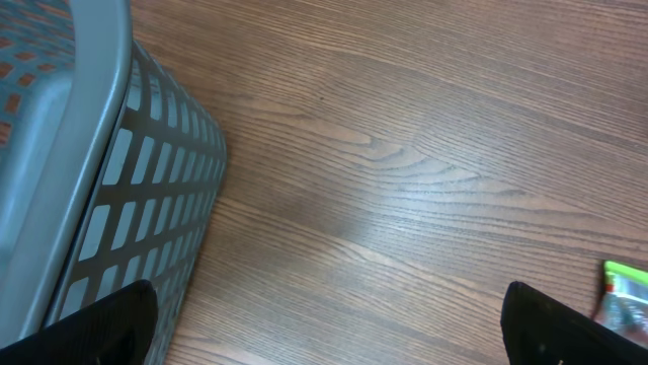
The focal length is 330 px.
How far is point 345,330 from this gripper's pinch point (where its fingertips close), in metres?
0.32

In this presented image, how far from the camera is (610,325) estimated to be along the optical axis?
1.209 feet

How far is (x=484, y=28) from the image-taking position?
0.38 metres

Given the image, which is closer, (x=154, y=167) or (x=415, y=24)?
(x=154, y=167)

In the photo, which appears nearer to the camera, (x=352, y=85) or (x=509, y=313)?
(x=509, y=313)

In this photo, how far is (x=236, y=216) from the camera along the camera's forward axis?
0.39m

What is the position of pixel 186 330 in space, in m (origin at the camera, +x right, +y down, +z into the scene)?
(-0.166, 0.174, 0.388)

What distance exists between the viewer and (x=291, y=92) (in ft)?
1.28

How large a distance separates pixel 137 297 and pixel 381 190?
1.049 feet

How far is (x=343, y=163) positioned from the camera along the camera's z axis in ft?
1.26

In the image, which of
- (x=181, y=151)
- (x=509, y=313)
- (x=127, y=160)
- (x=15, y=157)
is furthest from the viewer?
(x=15, y=157)

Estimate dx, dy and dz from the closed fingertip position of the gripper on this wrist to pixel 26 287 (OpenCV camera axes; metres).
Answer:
(-0.118, 0.007, 0.034)

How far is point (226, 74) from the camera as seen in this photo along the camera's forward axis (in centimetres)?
39.4

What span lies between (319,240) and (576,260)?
29.6cm

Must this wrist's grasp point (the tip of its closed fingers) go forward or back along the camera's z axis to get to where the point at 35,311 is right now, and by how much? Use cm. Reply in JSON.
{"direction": "forward", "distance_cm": 3.4}

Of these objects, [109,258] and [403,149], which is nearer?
[109,258]

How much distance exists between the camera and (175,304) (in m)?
0.34

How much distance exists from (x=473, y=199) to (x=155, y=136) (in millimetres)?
333

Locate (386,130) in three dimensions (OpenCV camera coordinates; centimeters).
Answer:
(7.0, -6.2, 38.5)

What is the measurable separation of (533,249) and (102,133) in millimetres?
420

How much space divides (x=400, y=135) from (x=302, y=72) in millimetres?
138

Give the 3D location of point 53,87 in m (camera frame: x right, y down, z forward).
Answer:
(-0.308, -0.108, 0.366)

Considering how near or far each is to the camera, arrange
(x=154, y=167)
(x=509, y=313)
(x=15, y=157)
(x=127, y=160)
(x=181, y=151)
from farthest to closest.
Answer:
(x=15, y=157), (x=181, y=151), (x=154, y=167), (x=127, y=160), (x=509, y=313)

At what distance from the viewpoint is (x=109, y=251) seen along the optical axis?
176 mm

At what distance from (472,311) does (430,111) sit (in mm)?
237

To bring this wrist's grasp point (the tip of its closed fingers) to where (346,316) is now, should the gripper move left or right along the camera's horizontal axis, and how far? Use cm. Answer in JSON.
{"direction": "right", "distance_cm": 2.5}

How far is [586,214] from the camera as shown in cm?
37.4
